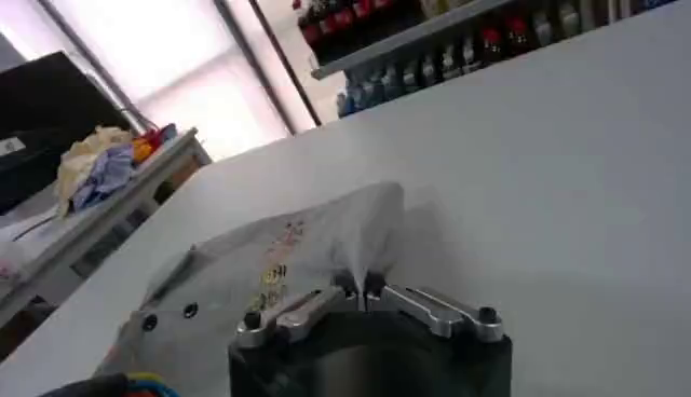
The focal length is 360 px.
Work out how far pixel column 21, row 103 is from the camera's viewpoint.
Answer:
Seen from the camera, pixel column 21, row 103 lies at a depth of 111.5 cm.
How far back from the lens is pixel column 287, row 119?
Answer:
The camera sees pixel column 287, row 119 at a depth of 227.6 cm.
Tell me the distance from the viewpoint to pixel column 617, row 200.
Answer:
The camera's distance to pixel column 617, row 200 comes out to 22.1 cm.
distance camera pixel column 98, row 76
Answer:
In camera coordinates, pixel column 98, row 76 has a depth of 253.6 cm.
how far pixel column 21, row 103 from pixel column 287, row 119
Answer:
Going straight from pixel column 21, row 103 to pixel column 287, row 119 covers 134.5 cm.
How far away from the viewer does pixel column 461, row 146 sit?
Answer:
Pixel column 461, row 146 has a depth from the camera of 35.1 cm.
